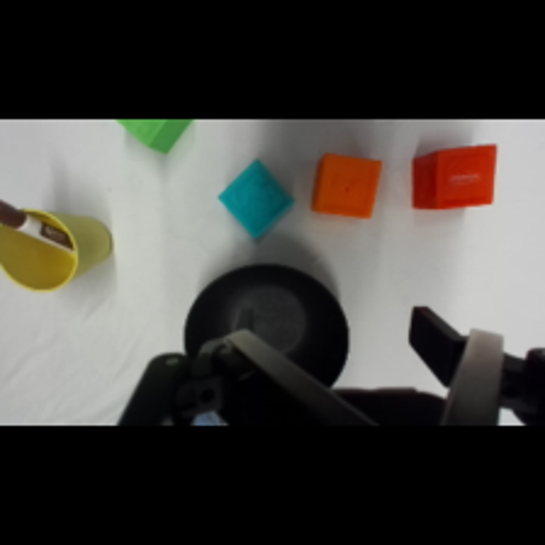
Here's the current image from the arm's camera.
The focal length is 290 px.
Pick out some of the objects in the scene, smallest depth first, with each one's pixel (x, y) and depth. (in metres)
brown marker: [27, 225], 0.260 m
red cube: [453, 178], 0.280 m
orange cube: [346, 186], 0.286 m
teal cube: [256, 198], 0.288 m
yellow cup: [37, 266], 0.303 m
black bowl: [283, 305], 0.358 m

